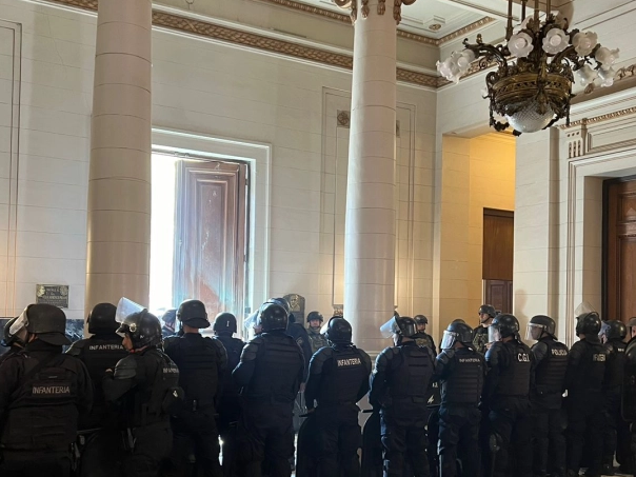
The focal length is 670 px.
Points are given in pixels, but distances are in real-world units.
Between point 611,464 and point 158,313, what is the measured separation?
5.91 metres

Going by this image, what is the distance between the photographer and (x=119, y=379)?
4.14 meters

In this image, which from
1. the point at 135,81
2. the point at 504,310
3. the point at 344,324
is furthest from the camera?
the point at 504,310

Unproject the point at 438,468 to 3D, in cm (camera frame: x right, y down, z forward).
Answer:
(119, 227, 646)

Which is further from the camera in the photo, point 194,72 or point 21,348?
point 194,72

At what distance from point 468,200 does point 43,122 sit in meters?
8.00

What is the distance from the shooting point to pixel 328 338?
5.91 metres

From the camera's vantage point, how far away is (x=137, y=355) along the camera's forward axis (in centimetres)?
429

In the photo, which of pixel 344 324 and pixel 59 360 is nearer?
pixel 59 360

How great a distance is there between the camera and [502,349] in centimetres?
652

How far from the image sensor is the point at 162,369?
4309mm

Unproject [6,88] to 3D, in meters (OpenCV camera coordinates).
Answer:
(-4.43, -2.12, 9.62)

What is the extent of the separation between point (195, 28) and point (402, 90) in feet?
13.6

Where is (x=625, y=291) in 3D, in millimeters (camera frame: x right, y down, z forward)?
(4657, 803, 10122)

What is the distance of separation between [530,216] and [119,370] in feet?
27.3

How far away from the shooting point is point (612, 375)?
23.4 feet

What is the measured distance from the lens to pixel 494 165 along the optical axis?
14505 millimetres

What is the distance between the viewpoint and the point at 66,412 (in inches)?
151

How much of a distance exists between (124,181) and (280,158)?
5197mm

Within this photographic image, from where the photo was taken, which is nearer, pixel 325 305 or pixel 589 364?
pixel 589 364

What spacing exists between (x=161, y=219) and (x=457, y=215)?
5.84m

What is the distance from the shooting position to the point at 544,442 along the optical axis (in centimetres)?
676

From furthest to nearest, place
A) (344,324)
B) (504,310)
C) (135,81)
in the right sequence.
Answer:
(504,310), (135,81), (344,324)
